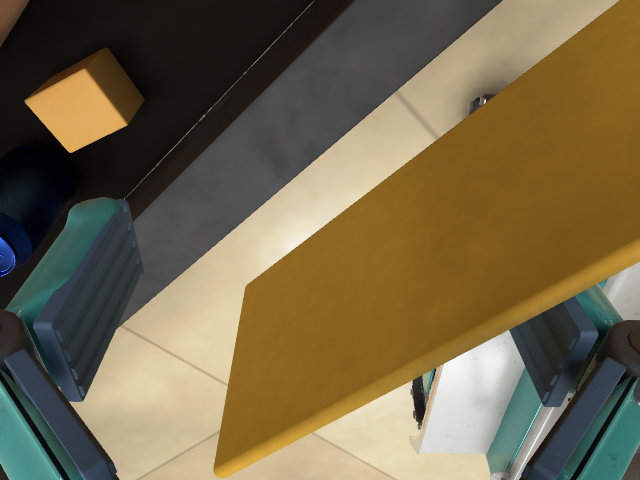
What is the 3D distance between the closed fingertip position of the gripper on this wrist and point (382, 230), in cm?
2.8

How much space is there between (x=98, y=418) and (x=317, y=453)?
435 mm

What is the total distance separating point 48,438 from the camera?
0.244 feet

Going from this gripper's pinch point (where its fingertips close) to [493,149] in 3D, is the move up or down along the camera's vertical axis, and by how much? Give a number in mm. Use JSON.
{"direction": "up", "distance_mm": 25}

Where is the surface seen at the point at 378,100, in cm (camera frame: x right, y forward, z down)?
(3.8, 32.5, -9.0)

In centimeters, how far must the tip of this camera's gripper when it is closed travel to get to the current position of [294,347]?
3.8

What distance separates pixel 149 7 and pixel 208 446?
2.865ft

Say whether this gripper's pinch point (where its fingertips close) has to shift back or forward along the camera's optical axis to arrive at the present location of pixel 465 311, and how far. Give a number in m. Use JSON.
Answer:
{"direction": "back", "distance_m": 0.025}

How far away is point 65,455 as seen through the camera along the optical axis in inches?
2.85

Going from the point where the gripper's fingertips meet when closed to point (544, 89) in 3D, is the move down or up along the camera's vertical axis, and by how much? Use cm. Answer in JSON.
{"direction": "up", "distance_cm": 4.1}

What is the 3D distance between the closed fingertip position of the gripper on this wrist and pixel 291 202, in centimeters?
50.8

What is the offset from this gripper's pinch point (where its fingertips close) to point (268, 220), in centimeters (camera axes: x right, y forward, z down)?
(-6.7, 52.2, -2.5)

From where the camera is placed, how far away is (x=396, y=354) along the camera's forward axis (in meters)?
0.12

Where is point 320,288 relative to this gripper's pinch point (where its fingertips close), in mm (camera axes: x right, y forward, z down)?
(1, 26, 16)

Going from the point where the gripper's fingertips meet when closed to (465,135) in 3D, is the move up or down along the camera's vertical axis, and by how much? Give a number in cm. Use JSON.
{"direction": "up", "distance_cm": 3.2}

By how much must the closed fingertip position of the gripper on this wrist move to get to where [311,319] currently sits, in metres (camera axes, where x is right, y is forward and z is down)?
(-0.002, 0.019, 0.025)

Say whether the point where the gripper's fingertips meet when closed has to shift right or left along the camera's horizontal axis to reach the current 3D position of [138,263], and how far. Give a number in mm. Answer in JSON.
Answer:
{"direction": "left", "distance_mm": 49}

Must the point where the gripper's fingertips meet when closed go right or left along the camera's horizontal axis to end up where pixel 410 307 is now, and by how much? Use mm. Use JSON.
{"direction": "right", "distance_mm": 23}

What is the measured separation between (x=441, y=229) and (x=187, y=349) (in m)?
0.76

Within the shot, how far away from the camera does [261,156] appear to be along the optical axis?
0.35 meters
